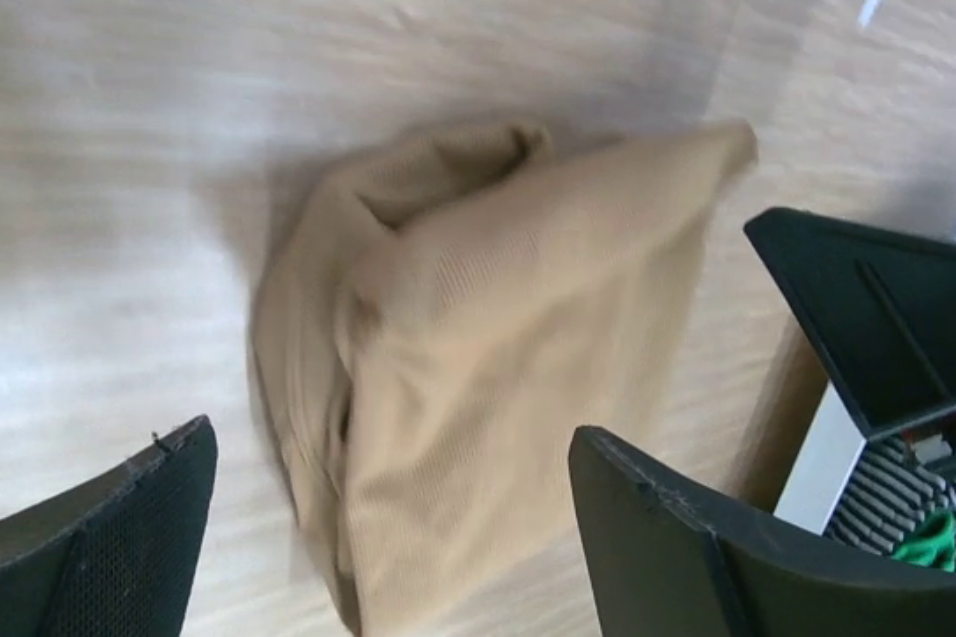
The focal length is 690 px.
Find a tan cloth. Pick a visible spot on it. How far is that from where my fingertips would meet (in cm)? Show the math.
Where the fingertips would meet: pixel (398, 431), depth ~ 14.9 cm
Tan cloth: pixel (472, 298), depth ~ 19.2 cm
Ahead = object depth - fingertip depth = 19.2 - 14.9 = 4.3 cm
Right of the fingertips ~ 2.0 cm
Down from the fingertips ~ -3.2 cm
Straight-line distance = sqrt(ahead**2 + right**2 + down**2) = sqrt(4.3**2 + 2.0**2 + (-3.2)**2) = 5.7 cm
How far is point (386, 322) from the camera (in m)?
0.181
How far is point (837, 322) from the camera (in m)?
0.217
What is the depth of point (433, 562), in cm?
26.1
